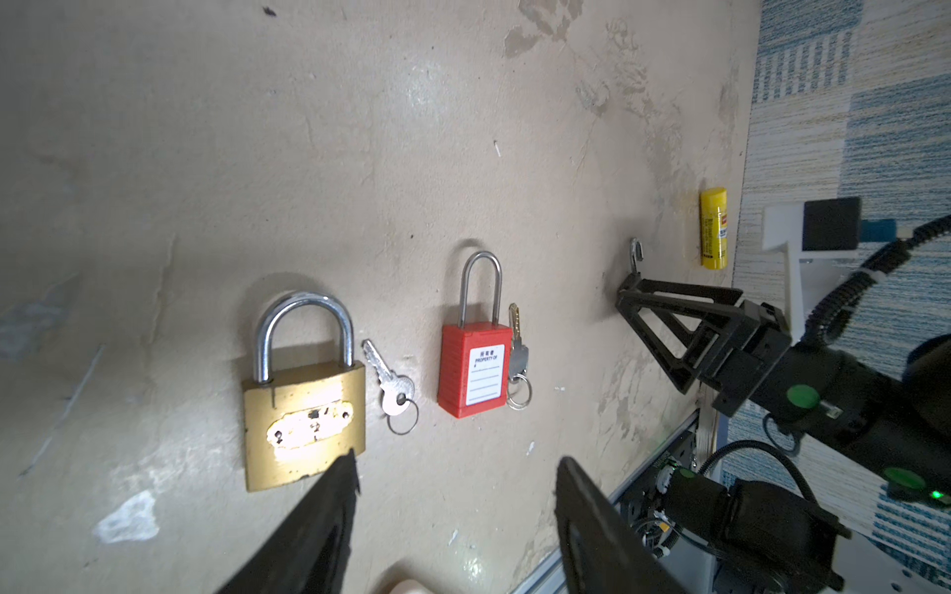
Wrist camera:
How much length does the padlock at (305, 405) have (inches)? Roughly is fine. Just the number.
3

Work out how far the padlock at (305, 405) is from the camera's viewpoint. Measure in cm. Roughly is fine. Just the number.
13

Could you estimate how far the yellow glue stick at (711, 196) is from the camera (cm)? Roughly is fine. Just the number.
41

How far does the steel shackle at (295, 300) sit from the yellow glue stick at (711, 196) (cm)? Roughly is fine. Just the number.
48

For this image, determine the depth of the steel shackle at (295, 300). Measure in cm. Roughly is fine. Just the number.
13

